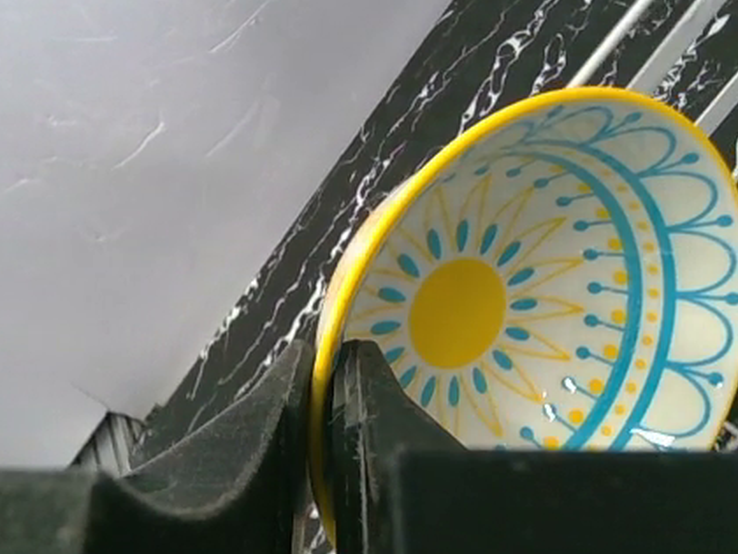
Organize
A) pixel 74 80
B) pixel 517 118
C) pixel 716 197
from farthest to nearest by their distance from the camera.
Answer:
pixel 74 80
pixel 716 197
pixel 517 118

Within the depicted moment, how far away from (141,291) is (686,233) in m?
0.579

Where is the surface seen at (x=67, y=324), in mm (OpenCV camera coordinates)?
(-287, 45, 656)

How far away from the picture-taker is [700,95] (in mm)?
409

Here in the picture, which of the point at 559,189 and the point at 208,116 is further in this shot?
the point at 208,116

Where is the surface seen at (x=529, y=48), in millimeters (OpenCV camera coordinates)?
(123, -175, 529)

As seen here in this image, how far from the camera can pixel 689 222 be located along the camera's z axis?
7.02 inches

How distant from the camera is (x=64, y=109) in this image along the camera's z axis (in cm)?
55.9

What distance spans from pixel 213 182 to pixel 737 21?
0.439 meters

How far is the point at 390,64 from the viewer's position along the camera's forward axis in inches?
25.80

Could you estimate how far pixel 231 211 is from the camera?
2.191 feet

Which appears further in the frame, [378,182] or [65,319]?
[65,319]

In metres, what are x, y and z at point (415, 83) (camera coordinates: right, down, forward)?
(0.041, -0.171, 0.612)

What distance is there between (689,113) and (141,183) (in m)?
0.447

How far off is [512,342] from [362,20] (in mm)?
495

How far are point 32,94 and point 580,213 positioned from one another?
50.0 cm

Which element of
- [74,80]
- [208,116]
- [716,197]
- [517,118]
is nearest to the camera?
[517,118]

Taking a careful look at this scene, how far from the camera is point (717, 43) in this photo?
0.416 meters

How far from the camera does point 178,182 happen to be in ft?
2.069

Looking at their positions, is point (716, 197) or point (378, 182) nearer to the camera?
point (716, 197)

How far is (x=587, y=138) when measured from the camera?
0.523 feet

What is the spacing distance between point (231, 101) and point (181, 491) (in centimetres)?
58.1

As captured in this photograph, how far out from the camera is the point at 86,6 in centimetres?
52.7
